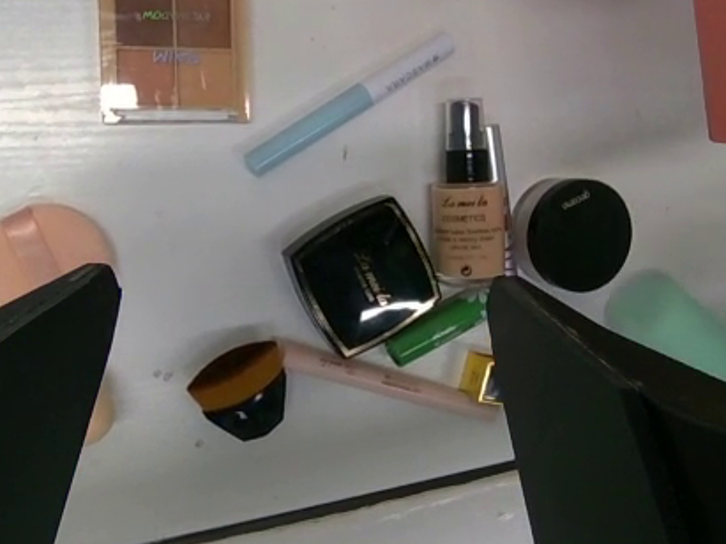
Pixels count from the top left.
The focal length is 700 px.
If the picture were mirrored top-to-bottom, would the green tube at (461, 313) then sit nearer the top edge than the foundation bottle at (470, 230)?
=> Yes
Swiping the green tube toward the gripper: left or right, from the camera's view?
=> Left
Which direction, left or right, do you sweep the green tube to get it closer to the gripper, as the camera sees it?
=> Left
